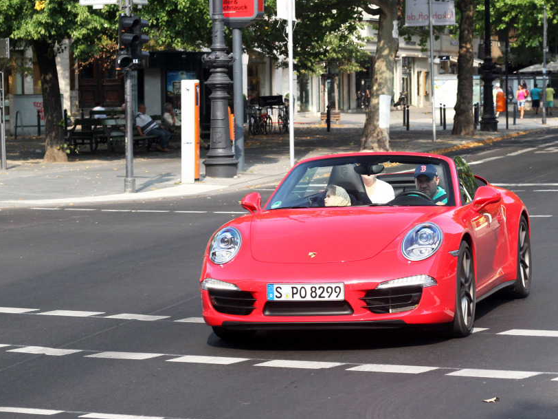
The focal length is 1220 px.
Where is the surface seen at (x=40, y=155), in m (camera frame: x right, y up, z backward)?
(-6.49, 1.47, -33.58)

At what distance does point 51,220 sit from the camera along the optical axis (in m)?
18.2

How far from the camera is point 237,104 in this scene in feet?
88.2

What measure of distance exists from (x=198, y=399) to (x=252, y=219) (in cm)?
217

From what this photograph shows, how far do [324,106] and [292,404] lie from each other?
7251cm

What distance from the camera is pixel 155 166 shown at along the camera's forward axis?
29157 mm

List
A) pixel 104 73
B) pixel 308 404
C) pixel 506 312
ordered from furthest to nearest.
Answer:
pixel 104 73, pixel 506 312, pixel 308 404

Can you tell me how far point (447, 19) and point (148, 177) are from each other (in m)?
15.1

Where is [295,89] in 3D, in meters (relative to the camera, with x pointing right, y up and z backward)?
(1.03, 7.30, -74.27)

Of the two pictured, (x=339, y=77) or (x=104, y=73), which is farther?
(x=339, y=77)

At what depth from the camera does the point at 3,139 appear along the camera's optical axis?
27873 millimetres

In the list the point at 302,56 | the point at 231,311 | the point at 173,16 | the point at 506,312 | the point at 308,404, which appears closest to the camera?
the point at 308,404

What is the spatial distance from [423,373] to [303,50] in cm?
3455

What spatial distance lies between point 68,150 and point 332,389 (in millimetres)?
26650

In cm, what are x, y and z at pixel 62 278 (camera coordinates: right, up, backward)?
(-211, -68, -1203)

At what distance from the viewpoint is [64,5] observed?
1052 inches

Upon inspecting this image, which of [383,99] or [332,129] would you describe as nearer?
[383,99]

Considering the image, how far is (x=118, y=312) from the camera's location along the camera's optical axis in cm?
995

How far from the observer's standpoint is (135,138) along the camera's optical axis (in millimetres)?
34030

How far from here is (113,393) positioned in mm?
6987

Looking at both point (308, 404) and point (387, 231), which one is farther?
point (387, 231)

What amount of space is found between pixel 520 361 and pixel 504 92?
58191mm

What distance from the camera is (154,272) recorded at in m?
12.3
